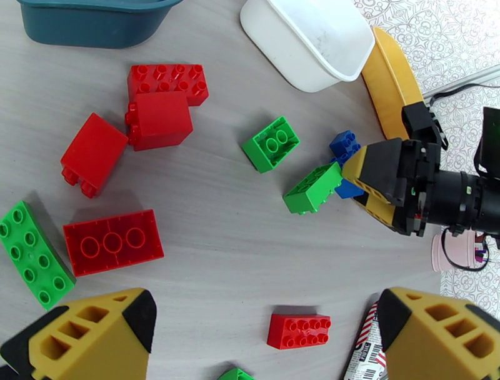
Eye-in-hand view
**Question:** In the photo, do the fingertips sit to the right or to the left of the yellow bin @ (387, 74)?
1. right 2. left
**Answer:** 2

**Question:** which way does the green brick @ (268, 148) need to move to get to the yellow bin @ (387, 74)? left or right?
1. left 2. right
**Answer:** 2

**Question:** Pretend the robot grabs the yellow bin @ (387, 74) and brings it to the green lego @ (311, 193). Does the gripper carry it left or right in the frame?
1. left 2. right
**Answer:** 1

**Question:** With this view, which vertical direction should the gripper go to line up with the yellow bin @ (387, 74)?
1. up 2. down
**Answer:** 1

